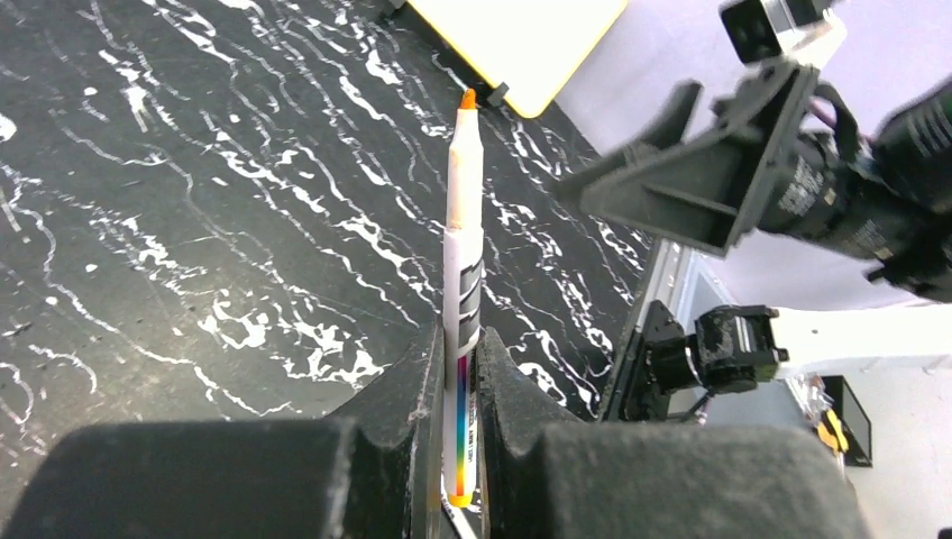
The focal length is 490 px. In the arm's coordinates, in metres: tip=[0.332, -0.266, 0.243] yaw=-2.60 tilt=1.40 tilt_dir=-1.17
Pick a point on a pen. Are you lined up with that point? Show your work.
Pen: at (464, 184)
Spot straight below the gripper: (245, 430)
Gap right in the image ≈ -0.031 m (as if seen from straight overhead; perspective puts the point's pixel right of the landing spot)
Gap up in the image ≈ 0.017 m
Image right, in the arm's axes = (cos(yaw), sin(yaw)) = (cos(-2.60), sin(-2.60)) = (-0.857, -0.516)
Image up, in the arm's axes = (-sin(yaw), cos(yaw)) = (0.516, -0.857)
Move = gap right × image right + gap up × image up = -0.031 × (-0.857, -0.516) + 0.017 × (0.516, -0.857) = (0.035, 0.001) m
New position = tip + move = (0.332, -0.266) + (0.035, 0.001) = (0.367, -0.265) m
Length of the move = √(0.035² + 0.001²) = 0.035 m
Lined up (within 0.02 m)? 0.035 ≥ 0.02, so no
